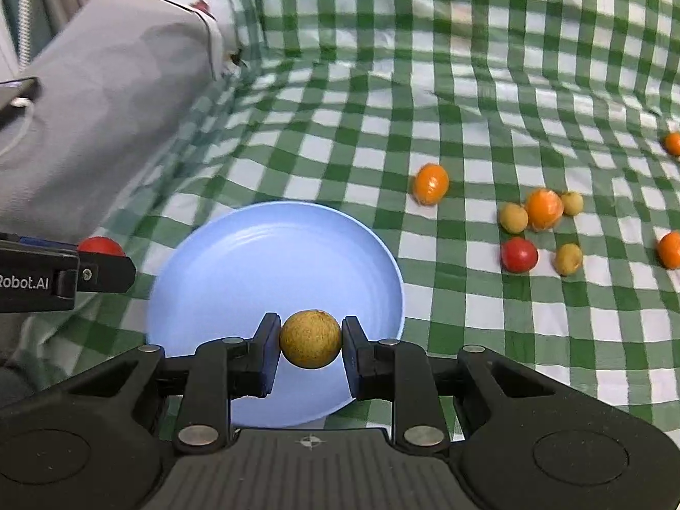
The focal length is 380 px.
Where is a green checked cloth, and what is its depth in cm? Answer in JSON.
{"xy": [494, 44], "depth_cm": 49.2}
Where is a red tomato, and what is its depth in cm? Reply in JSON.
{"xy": [518, 255], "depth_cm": 28.8}
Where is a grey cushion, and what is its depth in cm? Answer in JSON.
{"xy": [100, 95], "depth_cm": 34.5}
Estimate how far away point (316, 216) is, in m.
0.335
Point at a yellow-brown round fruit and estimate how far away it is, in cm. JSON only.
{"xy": [309, 338], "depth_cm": 12.8}
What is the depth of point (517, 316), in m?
0.269
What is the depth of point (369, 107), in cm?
46.5
